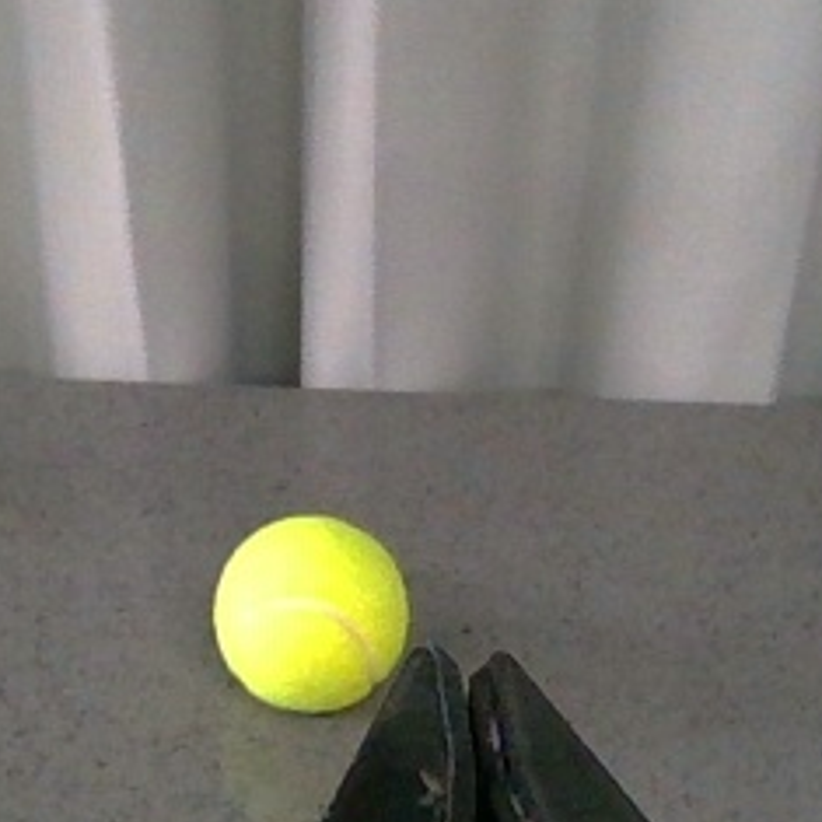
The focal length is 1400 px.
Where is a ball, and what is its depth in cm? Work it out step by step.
Position in the image: (309, 603)
Edges: (215, 615), (407, 615)
Size in pixels = 407 - 215 = 192 px
Actual size ~ 6.7 cm
Distance = focal length * actual size / size in pixels = 1400 * 6.7 / 192 = 48.9 cm
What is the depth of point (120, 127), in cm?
62.4
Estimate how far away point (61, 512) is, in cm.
61.1
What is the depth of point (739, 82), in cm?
60.4
